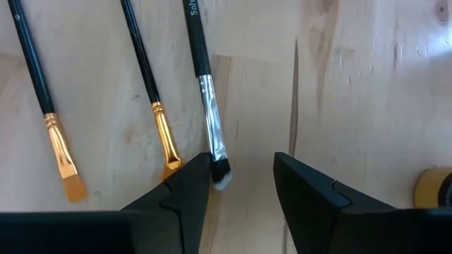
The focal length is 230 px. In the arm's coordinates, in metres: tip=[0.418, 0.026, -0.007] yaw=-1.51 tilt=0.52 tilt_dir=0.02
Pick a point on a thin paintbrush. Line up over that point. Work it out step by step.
Thin paintbrush: at (73, 183)
Where the gripper would land: (246, 164)
Gap right in the image ≈ -0.081 m
Gap up in the image ≈ -0.009 m
Image right, in the arm's axes = (cos(yaw), sin(yaw)) = (cos(-1.51), sin(-1.51)) = (0.061, -0.998)
Image up, in the arm's axes = (-sin(yaw), cos(yaw)) = (0.998, 0.061)
Move = gap right × image right + gap up × image up = -0.081 × (0.061, -0.998) + (-0.009) × (0.998, 0.061) = (-0.014, 0.080) m
Target = tip + move = (0.418, 0.026) + (-0.014, 0.080) = (0.404, 0.106) m
Length of the move = √((-0.014)² + 0.080²) = 0.081 m
Already lined up (within 0.02 m)? 0.081 ≥ 0.02, so no
